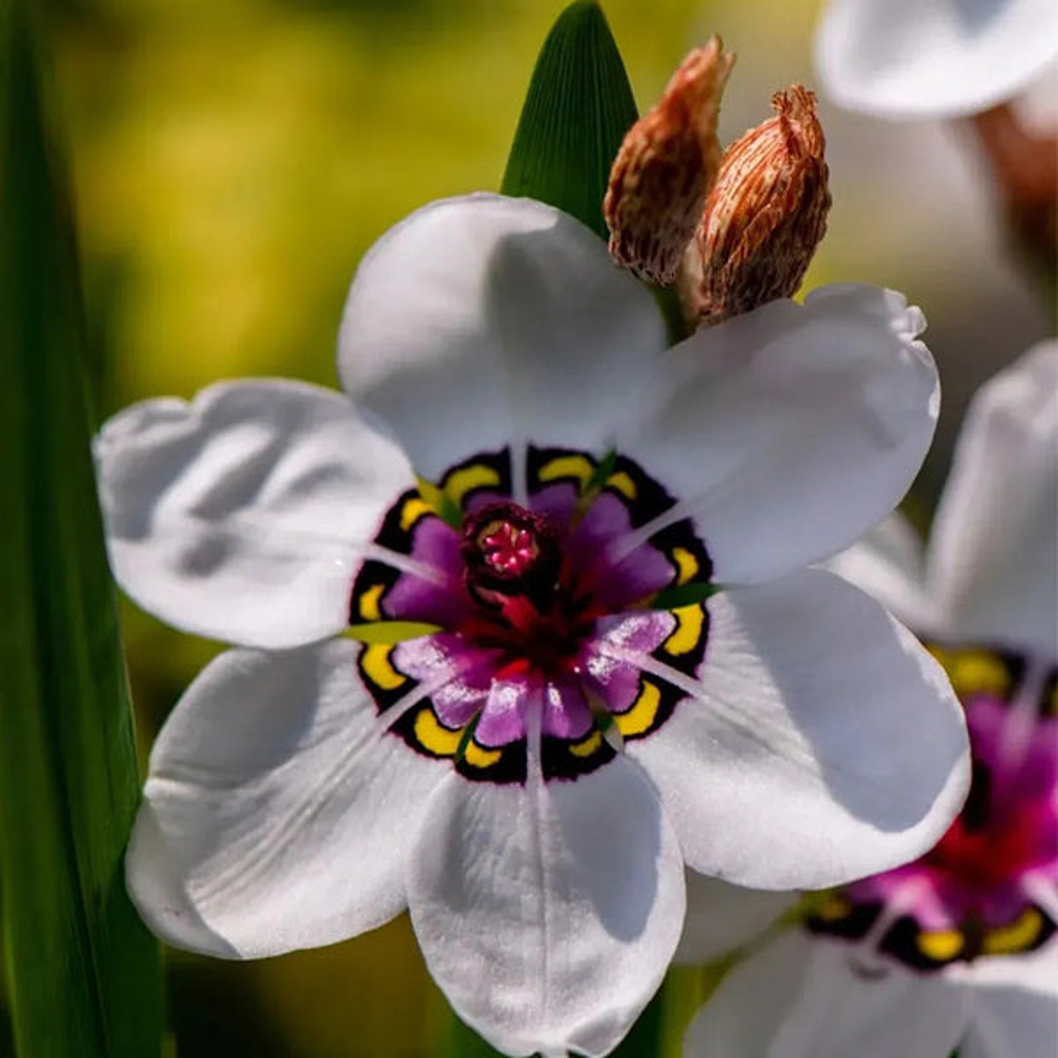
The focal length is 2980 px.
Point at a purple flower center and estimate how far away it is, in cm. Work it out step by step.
Pixel: (531, 614)
Edge pixels: (376, 695), (693, 529)
Span in pixels = sqrt((693 - 376)^2 + (695 - 529)^2) = 358 px
True span ≈ 2.2 cm
Depth = focal length * true span / span in pixels = 2980 * 2.2 / 358 = 18.3 cm
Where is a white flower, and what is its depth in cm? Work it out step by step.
Pixel: (528, 619)
Edge pixels: (147, 782), (930, 436)
Span in pixels = sqrt((930 - 147)^2 + (782 - 436)^2) = 856 px
True span ≈ 5.1 cm
Depth = focal length * true span / span in pixels = 2980 * 5.1 / 856 = 17.8 cm
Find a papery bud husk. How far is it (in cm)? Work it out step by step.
Pixel: (667, 168)
Edge pixels: (633, 272), (713, 37)
Span in pixels = sqrt((713 - 633)^2 + (272 - 37)^2) = 248 px
True span ≈ 1.3 cm
Depth = focal length * true span / span in pixels = 2980 * 1.3 / 248 = 15.6 cm
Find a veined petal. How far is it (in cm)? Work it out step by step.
Pixel: (808, 739)
Edge pixels: (727, 877), (886, 612)
Span in pixels = sqrt((886 - 727)^2 + (877 - 612)^2) = 309 px
True span ≈ 1.8 cm
Depth = focal length * true span / span in pixels = 2980 * 1.8 / 309 = 17.4 cm
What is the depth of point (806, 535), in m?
0.174
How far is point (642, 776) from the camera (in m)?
0.176
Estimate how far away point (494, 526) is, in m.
0.183
